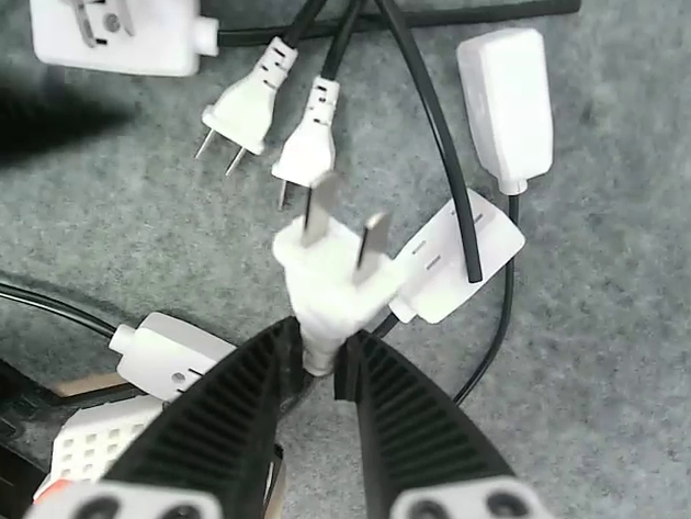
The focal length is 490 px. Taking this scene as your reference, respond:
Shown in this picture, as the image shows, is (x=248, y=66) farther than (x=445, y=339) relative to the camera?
No

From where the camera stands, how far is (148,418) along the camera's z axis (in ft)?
0.732

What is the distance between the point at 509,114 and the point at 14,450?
276 mm

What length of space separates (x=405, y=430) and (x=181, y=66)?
14.2 centimetres

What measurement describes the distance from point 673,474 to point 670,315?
98 mm

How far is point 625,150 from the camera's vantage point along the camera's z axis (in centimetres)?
19.7

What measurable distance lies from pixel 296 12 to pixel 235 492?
15.9 centimetres

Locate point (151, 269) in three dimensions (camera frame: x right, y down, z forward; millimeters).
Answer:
(-83, 4, 215)

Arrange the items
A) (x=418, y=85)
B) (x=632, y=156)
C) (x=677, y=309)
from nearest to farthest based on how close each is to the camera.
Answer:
(x=418, y=85) → (x=632, y=156) → (x=677, y=309)

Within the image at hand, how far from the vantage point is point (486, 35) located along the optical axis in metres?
0.169

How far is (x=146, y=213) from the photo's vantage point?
206 mm

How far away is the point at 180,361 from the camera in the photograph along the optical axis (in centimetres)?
21.0

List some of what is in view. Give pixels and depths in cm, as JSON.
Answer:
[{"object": "white two-prong plug", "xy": [329, 270], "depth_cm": 10.7}, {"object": "white rectangular outlet socket", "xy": [438, 270], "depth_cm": 19.5}]

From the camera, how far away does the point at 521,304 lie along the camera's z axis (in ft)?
0.728

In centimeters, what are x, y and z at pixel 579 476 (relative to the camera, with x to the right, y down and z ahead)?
(12.3, 11.4, 25.8)

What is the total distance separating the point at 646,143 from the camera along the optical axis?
0.196 meters

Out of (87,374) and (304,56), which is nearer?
(304,56)

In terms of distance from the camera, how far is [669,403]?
242mm
